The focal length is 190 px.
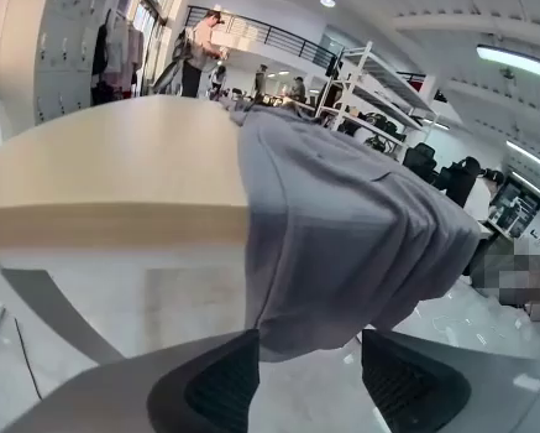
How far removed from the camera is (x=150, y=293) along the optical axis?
2.615 feet

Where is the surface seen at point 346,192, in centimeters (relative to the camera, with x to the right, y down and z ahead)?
(5.1, -1.7, 12.0)

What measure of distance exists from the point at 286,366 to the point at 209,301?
0.461m

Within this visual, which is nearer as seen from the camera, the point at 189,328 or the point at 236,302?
the point at 189,328

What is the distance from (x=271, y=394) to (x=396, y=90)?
400.7 cm

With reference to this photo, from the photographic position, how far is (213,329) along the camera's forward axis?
28.47 inches

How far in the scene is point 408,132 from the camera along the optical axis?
2.911 metres

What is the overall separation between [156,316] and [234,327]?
1.164 ft

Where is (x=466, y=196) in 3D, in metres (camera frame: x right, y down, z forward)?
(1.824, -0.268, 1.182)

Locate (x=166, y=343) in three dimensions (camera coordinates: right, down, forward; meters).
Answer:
(-0.451, 0.496, 0.638)

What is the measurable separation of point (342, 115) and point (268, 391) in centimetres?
271.6

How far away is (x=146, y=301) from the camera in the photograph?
762 millimetres

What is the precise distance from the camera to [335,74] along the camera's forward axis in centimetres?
232.5

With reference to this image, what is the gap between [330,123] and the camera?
280.4 centimetres

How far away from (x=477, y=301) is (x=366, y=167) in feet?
8.174

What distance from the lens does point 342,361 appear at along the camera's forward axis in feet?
2.137

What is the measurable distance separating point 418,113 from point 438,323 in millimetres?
3960

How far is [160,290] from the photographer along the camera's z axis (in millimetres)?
826

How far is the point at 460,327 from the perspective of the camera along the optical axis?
83.8 centimetres
